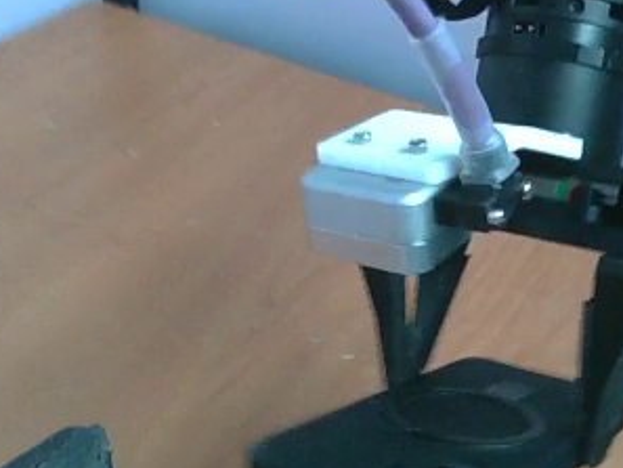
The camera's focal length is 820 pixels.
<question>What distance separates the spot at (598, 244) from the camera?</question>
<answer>24.5 cm</answer>
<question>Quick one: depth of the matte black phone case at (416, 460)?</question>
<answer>24.7 cm</answer>
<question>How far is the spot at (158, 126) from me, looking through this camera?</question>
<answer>69.3 cm</answer>
